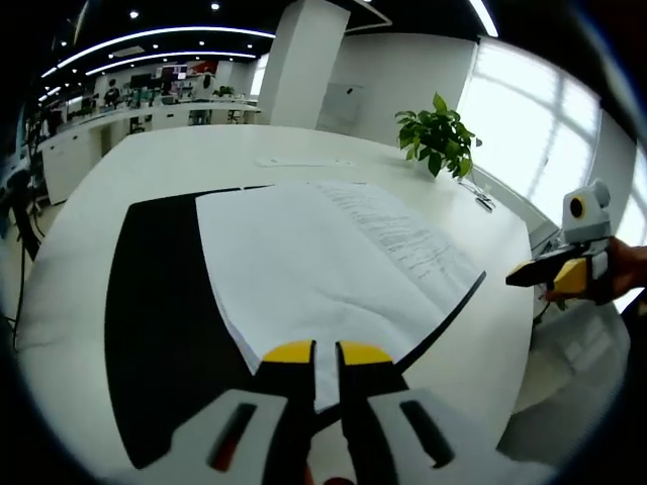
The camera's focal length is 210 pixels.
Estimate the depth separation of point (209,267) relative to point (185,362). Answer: 2.8 inches
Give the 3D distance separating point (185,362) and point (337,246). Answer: 7.5 inches
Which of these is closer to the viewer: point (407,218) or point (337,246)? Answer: point (337,246)
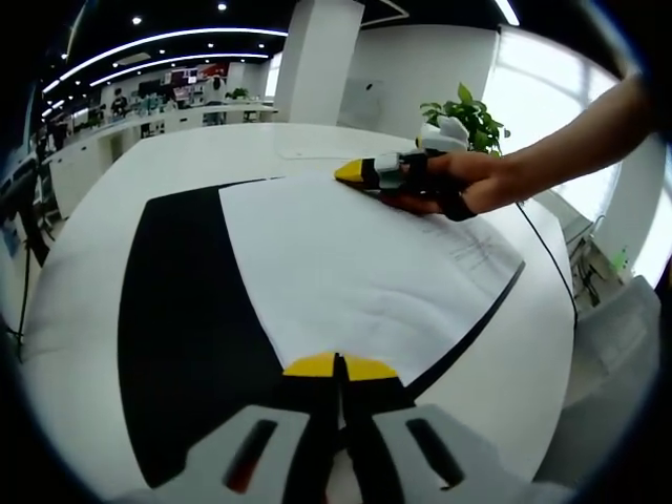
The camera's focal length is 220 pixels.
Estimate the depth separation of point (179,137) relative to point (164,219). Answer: 13.8 inches
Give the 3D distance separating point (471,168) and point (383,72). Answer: 133.6 inches
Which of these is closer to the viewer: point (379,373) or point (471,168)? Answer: point (379,373)
